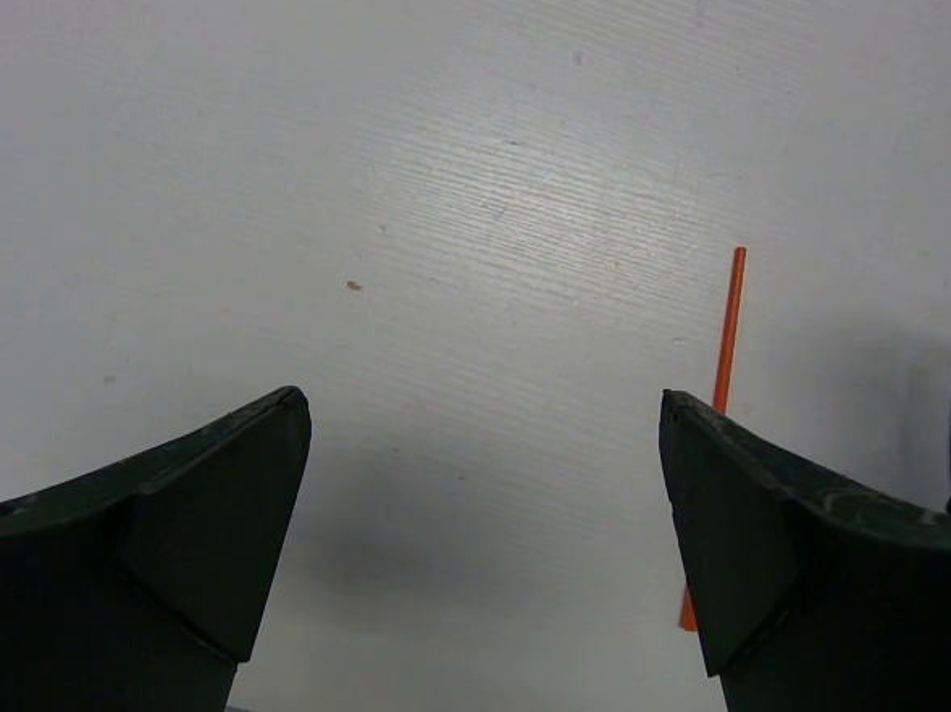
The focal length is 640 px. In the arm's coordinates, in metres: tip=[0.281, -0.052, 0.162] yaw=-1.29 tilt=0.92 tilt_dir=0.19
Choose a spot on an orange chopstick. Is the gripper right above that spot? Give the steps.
Orange chopstick: pixel (722, 385)
Going straight down, the gripper lands at: (460, 375)
Offset right in the picture ≈ 0.126 m
Offset up in the picture ≈ -0.005 m
Picture right, in the arm's axes = (cos(yaw), sin(yaw)) = (cos(-1.29), sin(-1.29)) = (0.277, -0.961)
Picture up, in the arm's axes = (-sin(yaw), cos(yaw)) = (0.961, 0.277)
Move = offset right * picture right + offset up * picture up = 0.126 * (0.277, -0.961) + (-0.005) * (0.961, 0.277) = (0.030, -0.122) m
Goal = tip + move = (0.281, -0.052) + (0.030, -0.122) = (0.311, -0.174) m
Distance to move = sqrt(0.030^2 + (-0.122)^2) = 0.126 m
Lined up (within 0.02 m)? 0.126 >= 0.02, so no
